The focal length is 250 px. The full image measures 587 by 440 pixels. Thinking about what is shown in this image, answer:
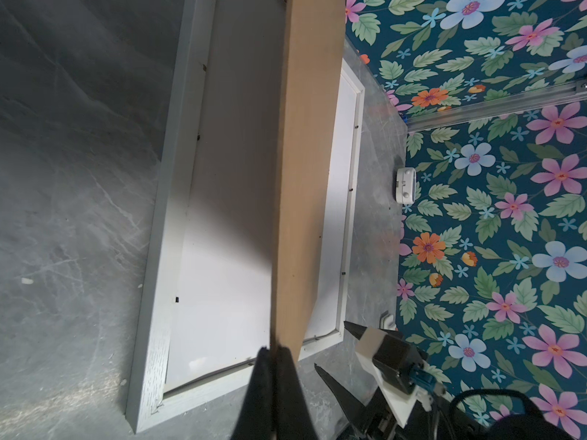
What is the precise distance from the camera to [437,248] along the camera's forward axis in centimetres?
76.9

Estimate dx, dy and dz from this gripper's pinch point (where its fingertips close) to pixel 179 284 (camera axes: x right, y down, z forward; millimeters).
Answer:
(-102, 6, 134)

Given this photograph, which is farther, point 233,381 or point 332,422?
point 332,422

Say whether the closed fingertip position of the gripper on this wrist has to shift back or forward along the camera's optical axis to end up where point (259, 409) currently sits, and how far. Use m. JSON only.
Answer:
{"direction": "back", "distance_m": 0.030}

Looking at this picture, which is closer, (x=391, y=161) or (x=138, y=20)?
(x=138, y=20)

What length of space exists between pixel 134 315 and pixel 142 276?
0.031 metres

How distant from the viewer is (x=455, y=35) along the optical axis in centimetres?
50.8

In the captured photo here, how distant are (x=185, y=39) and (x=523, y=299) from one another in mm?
865

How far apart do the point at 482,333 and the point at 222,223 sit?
0.774m

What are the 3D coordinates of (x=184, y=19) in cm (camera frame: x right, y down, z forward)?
(-10.3, -17.6, 22.4)

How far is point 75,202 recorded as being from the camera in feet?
0.541

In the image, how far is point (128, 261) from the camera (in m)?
0.193

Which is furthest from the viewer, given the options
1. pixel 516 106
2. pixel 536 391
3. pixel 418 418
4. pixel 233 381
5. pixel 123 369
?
pixel 516 106

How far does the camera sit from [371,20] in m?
0.478

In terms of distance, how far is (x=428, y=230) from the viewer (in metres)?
0.790

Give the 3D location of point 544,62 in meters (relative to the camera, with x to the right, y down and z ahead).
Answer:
(0.534, -0.314, 0.568)

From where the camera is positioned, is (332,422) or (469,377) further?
(469,377)

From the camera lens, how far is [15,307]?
0.465 ft

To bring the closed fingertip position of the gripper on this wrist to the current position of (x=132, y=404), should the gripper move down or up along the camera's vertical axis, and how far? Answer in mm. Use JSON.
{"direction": "down", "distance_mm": 90}

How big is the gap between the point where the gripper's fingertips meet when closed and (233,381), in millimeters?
231

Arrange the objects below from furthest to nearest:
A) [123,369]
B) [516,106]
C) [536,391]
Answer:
[516,106] → [536,391] → [123,369]

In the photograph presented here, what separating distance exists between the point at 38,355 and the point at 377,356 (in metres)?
0.253

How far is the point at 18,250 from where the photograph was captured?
0.469ft

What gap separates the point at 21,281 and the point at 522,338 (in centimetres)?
92.0

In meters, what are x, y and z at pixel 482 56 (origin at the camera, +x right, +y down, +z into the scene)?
(0.402, -0.327, 0.558)

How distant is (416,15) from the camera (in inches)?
18.41

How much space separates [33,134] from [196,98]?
127mm
